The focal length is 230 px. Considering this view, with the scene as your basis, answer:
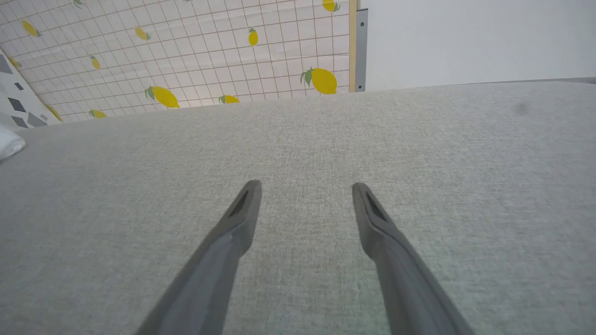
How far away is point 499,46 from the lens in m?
0.763

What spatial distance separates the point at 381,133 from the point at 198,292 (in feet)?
0.568

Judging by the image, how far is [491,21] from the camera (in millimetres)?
720

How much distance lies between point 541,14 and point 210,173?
1119mm

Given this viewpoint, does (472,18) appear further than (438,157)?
Yes

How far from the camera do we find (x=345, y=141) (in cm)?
18.4

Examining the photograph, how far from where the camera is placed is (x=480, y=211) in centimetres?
12.0

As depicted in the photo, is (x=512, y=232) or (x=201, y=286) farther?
(x=512, y=232)

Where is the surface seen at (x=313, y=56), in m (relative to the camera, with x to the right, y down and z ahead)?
(0.048, -0.342, 0.701)

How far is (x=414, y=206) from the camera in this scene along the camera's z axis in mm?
127

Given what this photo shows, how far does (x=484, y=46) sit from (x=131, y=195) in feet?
3.531

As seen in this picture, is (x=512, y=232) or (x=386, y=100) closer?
(x=512, y=232)

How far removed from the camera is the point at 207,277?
2.54 inches

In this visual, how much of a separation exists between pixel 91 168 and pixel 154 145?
2.17 inches

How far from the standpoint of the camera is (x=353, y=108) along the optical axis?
0.774 ft

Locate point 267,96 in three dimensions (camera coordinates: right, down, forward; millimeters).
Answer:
(-109, -248, 804)

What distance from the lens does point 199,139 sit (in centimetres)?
21.6

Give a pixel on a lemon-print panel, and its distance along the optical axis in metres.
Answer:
(210, 50), 0.724 metres
